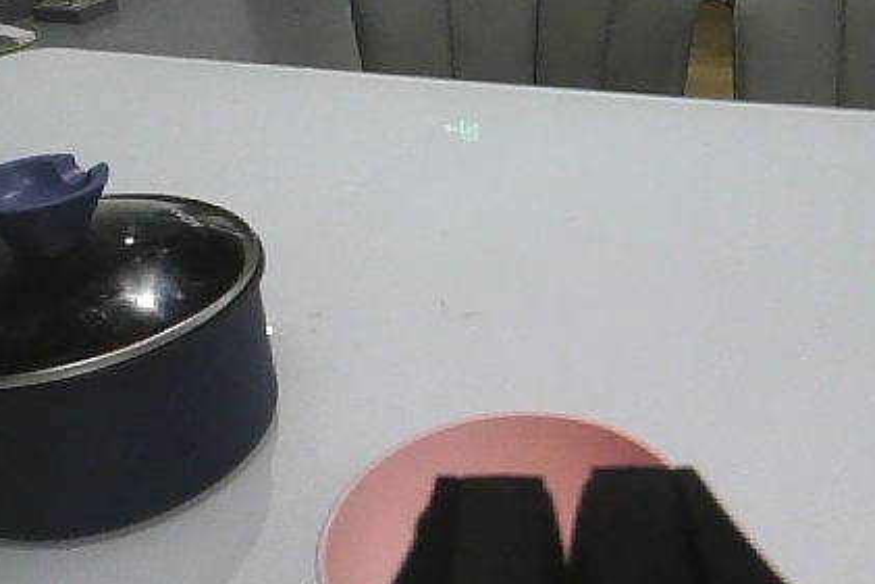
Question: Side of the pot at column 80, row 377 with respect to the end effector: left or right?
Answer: Left.

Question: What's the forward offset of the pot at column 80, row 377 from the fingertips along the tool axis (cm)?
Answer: Around 26.0 centimetres.

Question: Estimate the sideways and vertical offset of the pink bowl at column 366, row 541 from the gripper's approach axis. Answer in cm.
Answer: 6.9 centimetres left, 15.3 centimetres down.

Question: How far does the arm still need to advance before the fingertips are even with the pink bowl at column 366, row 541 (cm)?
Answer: Around 21.6 centimetres.

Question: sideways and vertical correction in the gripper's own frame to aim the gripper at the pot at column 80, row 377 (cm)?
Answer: 18.4 centimetres left, 10.8 centimetres down.

